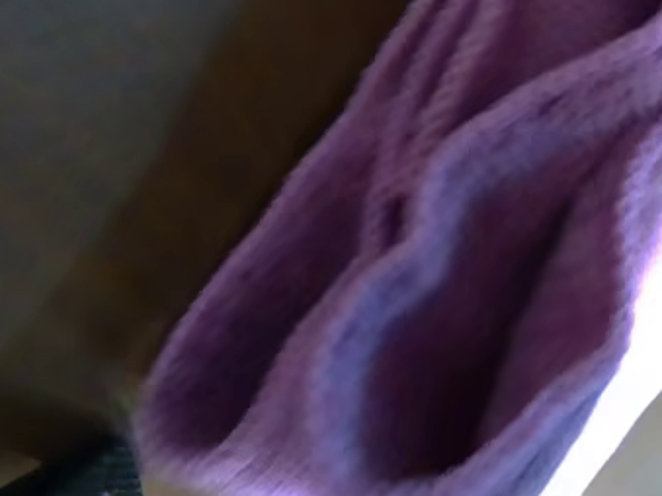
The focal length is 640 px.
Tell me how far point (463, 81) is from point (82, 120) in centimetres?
4.9

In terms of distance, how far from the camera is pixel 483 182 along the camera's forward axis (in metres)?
0.08

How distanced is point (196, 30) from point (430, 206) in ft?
0.13

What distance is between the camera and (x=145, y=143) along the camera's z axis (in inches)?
3.38

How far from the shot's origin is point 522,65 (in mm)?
85

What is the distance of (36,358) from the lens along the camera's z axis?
8.8cm

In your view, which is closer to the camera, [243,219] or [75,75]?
[75,75]

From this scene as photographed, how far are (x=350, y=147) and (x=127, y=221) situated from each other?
0.108 ft

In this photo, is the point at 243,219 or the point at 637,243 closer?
the point at 637,243

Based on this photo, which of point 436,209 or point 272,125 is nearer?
point 436,209

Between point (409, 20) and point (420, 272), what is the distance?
0.04 meters

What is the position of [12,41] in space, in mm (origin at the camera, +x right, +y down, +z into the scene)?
(-34, -22, 73)

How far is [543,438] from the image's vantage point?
0.07 metres

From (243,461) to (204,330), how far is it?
20 mm

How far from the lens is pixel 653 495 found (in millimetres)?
359

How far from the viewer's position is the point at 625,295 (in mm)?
73

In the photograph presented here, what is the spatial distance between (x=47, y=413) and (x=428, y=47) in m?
0.07

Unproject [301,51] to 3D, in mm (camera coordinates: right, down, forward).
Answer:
(-4, -29, 96)

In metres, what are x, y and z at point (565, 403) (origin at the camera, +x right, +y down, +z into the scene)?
(0.028, 0.018, 0.072)

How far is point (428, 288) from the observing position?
0.08m

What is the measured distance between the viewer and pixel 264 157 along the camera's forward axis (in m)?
0.10
